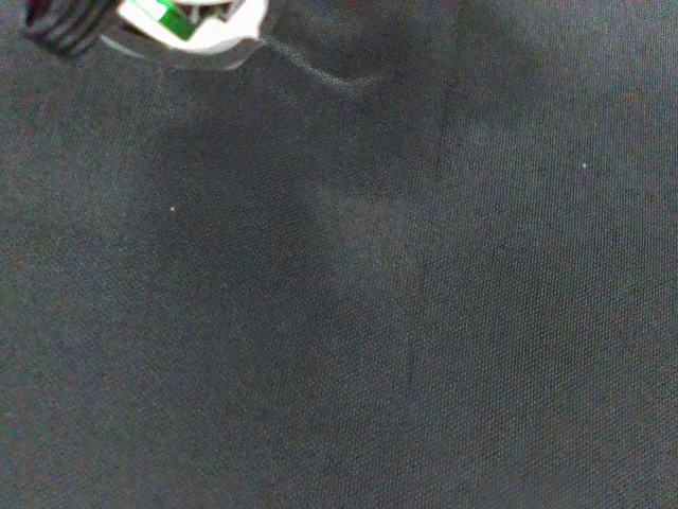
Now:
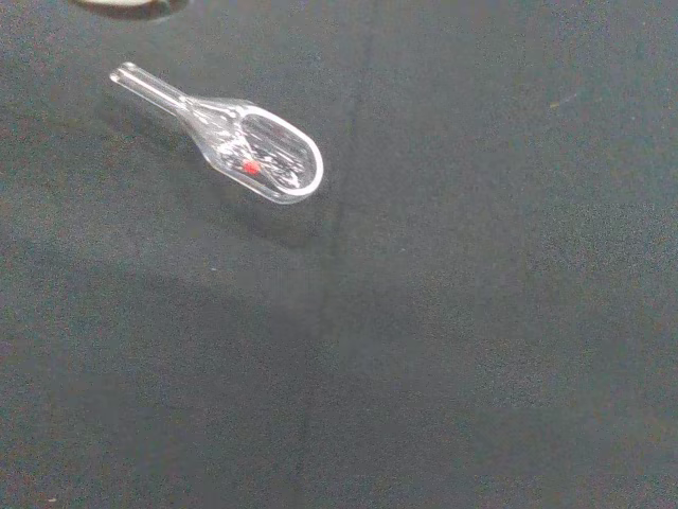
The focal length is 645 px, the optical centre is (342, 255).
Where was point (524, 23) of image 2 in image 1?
out of view
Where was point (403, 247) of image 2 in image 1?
[573, 161]
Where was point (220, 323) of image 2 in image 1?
[181, 333]
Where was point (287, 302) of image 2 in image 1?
[331, 282]
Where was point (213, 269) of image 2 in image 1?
[168, 211]
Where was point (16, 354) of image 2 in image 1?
out of view
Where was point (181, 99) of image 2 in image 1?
out of view
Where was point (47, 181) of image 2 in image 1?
out of view
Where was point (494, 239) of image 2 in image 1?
out of view
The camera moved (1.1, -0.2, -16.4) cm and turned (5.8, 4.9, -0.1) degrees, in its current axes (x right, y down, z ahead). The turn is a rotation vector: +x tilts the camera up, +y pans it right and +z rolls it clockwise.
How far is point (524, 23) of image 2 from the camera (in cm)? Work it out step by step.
Match in image 1: out of view, so can't triangulate
Depth ~ 41.6 cm
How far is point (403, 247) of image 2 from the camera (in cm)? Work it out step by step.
Match in image 1: (573, 161)
Lens distortion: small
With the camera's turn undone = (573, 161) rotated by (-5.8, -4.9, 0.1) degrees = (511, 229)
Disparity in x = 511 - 403 = 108 px
Pixels from centre = 511 - 342 = 169 px
Depth = (focal length * move right - pixels from centre * move ahead) / disparity = (645 * 1.1 - 169 * (-16.4)) / 108 = (709.5 - (-2771.6)) / 108 = 3481.1 / 108 = 32.2 cm
